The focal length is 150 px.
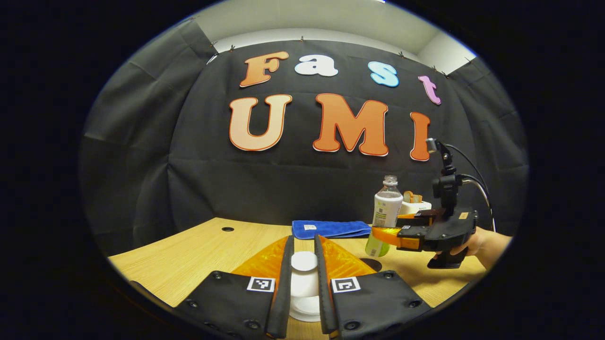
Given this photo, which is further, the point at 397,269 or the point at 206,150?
the point at 206,150

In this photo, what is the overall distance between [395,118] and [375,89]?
216mm

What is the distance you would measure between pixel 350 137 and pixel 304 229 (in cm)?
49.6

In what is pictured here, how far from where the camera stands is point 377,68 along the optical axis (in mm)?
639

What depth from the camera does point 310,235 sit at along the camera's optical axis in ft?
1.822

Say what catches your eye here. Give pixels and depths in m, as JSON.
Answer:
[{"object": "lid", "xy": [304, 260], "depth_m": 0.099}]

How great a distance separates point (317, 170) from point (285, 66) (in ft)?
2.237

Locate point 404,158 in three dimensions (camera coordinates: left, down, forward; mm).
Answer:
(-482, -72, 595)

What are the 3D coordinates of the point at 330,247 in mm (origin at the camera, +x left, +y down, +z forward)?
(-24, 75, 116)

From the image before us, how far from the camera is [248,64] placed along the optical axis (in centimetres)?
64.1

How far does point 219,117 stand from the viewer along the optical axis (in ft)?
2.080

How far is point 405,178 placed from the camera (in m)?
0.592

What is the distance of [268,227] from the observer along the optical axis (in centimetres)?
65.9

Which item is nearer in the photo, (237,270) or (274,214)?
(237,270)

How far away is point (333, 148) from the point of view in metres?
0.636

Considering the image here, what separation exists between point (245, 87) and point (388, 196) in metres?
0.835

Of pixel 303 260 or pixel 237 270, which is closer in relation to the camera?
pixel 237 270

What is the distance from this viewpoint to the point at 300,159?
649 millimetres
